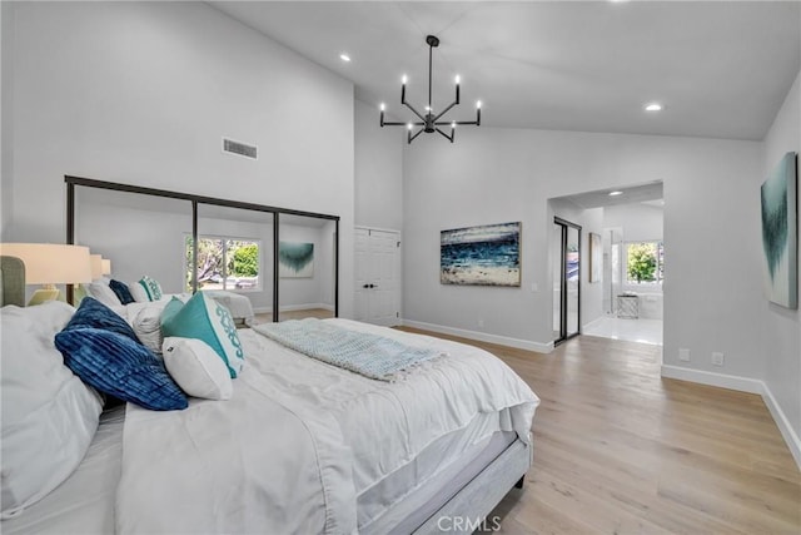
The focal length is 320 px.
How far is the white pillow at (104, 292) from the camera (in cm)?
227.7
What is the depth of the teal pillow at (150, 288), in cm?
298.2
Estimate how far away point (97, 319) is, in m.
1.279
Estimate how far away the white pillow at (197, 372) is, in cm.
115.9
